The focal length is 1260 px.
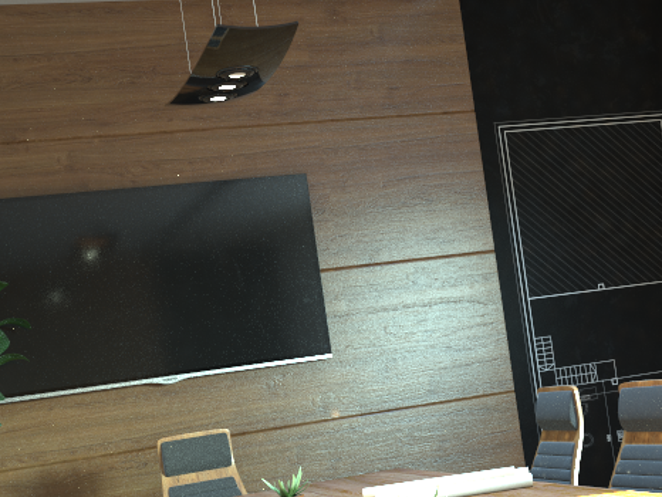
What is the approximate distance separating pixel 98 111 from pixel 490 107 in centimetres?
259

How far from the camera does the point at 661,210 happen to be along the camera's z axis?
879cm

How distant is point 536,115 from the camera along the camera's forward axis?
861cm

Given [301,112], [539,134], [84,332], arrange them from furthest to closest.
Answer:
[539,134] > [301,112] > [84,332]

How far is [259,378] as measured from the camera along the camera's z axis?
774 cm

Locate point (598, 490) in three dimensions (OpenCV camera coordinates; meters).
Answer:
(0.93, 0.84, 4.27)

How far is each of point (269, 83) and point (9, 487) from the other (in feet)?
9.51

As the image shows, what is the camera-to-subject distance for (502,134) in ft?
28.0

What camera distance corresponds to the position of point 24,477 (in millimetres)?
7286

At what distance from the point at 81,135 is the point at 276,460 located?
226cm

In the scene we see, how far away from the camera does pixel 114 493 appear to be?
741cm

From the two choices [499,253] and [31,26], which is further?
[499,253]

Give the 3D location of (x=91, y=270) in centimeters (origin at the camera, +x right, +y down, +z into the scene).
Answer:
(-139, 14, 748)

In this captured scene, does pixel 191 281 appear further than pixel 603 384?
No

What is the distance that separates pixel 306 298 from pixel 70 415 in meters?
1.57

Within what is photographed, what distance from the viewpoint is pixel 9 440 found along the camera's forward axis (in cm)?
729

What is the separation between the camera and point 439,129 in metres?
8.29

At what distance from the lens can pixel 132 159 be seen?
7706mm

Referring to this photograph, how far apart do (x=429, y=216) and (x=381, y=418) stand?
135cm

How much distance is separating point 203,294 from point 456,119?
2.06m

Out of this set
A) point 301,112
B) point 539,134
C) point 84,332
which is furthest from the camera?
point 539,134

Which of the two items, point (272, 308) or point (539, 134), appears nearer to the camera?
point (272, 308)

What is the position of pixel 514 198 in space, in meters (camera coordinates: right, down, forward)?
(1.24, -0.34, 8.49)
